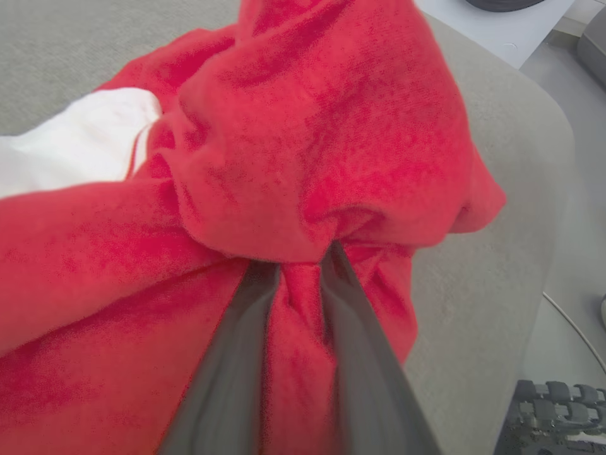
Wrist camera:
Input: how far away is pixel 562,178 from the camera in this shot
Measure in millimeters.
Output: It's roughly 241 mm from the lens.
Input: For this image, is pixel 476,293 less than 70 mm away from the camera?
Output: no
Input: What's the range from the camera to pixel 524,320? Measure in millimeters.
Output: Its depth is about 178 mm.
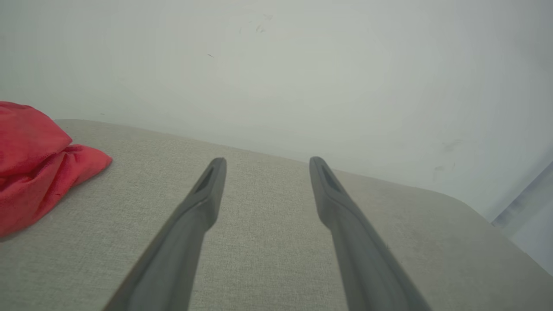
Input: how far away is pixel 242,211 from the camera in this shot
Measure in millimeters.
Output: It's roughly 304 mm from the lens.
Input: For this image, is pixel 475,144 less than 1600 mm away from the camera?
Output: yes
Input: What's the range from the camera to pixel 64,99? Measure in millimeters.
Output: Its depth is about 559 mm.
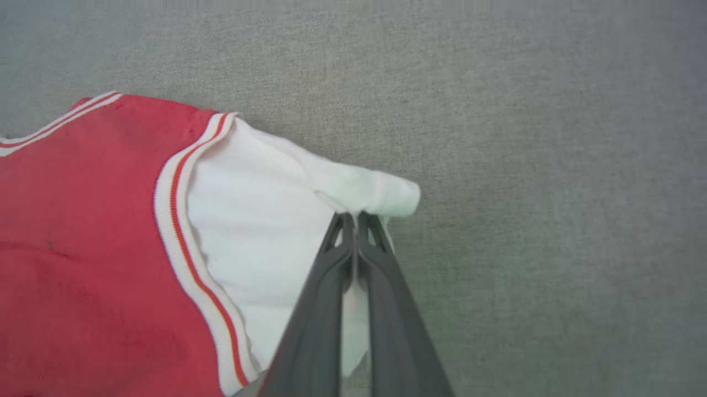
Input: how far away is pixel 621,149 from the camera in this shot
Measure in millimeters.
Output: It's roughly 132 mm from the lens.
Input: For this image, is pixel 343,137 less than 300 mm away from the camera?
Output: yes
Input: What's the range from the camera to pixel 308,126? Measure in millimeters.
Output: Its depth is about 156 mm.
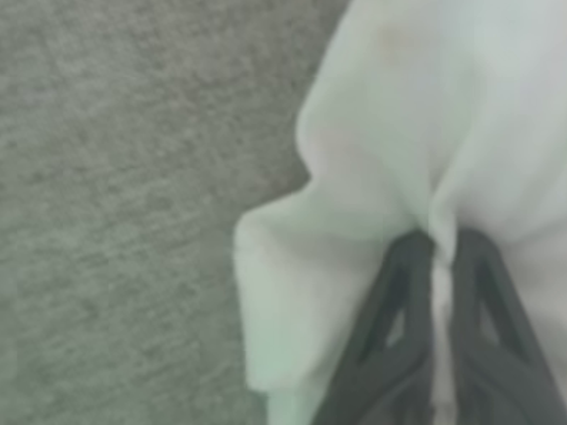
Input: how far away is pixel 379,390 from the camera in this shot
Measure in millimeters.
Output: It's roughly 74 mm from the lens.
Input: For this image, is pixel 84,194 less than 200 mm away from the camera?
Output: yes
Input: What's the range from the camera to pixel 449,47? Measure in millimeters.
Output: Its depth is about 84 mm.
